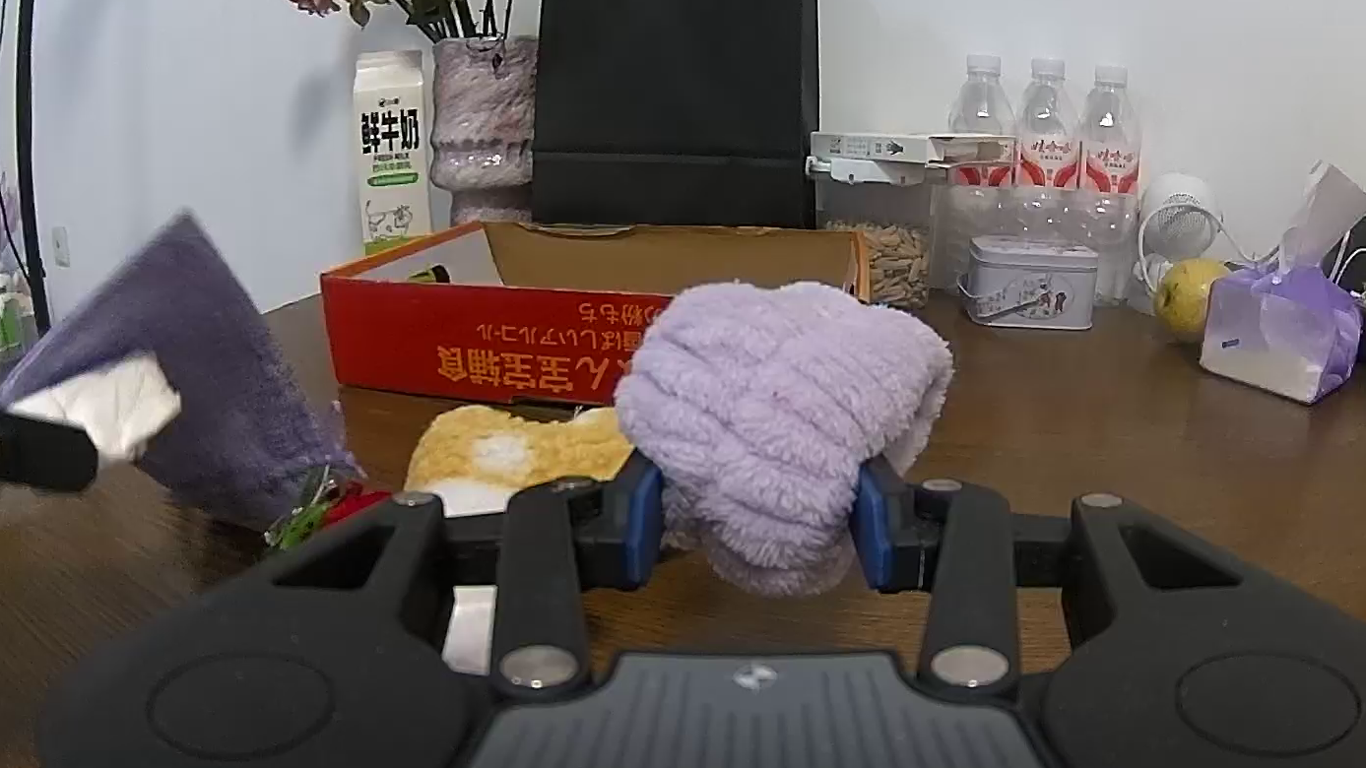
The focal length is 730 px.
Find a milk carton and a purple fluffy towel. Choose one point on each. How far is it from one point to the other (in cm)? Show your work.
Milk carton: at (391, 99), depth ~ 63.6 cm
Purple fluffy towel: at (757, 397), depth ~ 12.8 cm
Gap across the image ~ 40.8 cm
Depth gap = 63.6 - 12.8 = 50.8 cm
Straight-line distance = sqrt(gap across the image**2 + depth gap**2) = sqrt(40.8**2 + 50.8**2) = 65.2 cm
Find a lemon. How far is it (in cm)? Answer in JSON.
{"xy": [1185, 290], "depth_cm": 50.5}
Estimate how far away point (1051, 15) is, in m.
0.647
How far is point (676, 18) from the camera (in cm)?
61.0
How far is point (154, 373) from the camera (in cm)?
16.9
